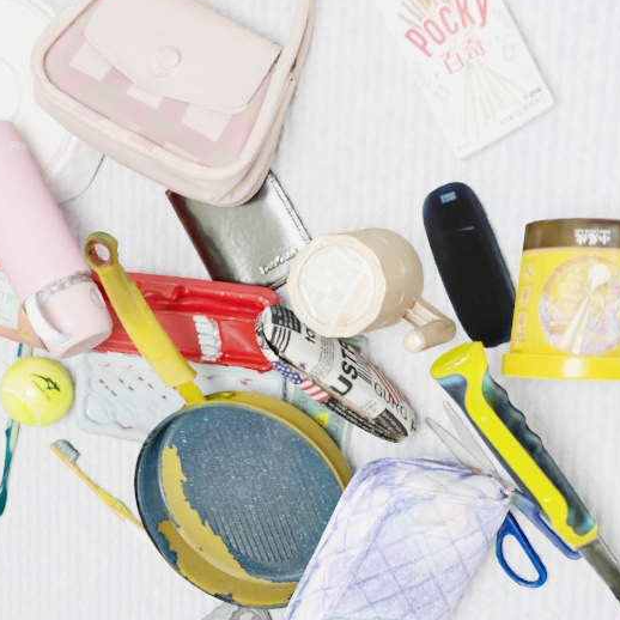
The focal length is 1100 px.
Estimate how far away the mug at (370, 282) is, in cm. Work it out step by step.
Edge pixels: (286, 290), (453, 322)
Physical size ≈ 13.3 cm
Apparent size = √((453 − 286)² + (322 − 290)²) = 170 px
Distance from the camera = focal length × physical size / apparent size = 1100 × 13.3 / 170 = 86.1 cm
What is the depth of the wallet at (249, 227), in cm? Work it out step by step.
Edge pixels: (167, 192), (310, 240)
Physical size ≈ 12.8 cm
Apparent size = √((310 − 167)² + (240 − 192)²) = 151 px
Distance from the camera = focal length × physical size / apparent size = 1100 × 12.8 / 151 = 93.2 cm
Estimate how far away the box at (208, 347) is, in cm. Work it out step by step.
Edge pixels: (72, 375), (280, 376)
Physical size ≈ 18.1 cm
Apparent size = √((280 − 72)² + (376 − 375)²) = 208 px
Distance from the camera = focal length × physical size / apparent size = 1100 × 18.1 / 208 = 95.7 cm
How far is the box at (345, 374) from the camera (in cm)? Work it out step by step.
Edge pixels: (256, 318), (415, 429)
Physical size ≈ 15.3 cm
Apparent size = √((415 − 256)² + (429 − 318)²) = 194 px
Distance from the camera = focal length × physical size / apparent size = 1100 × 15.3 / 194 = 86.8 cm
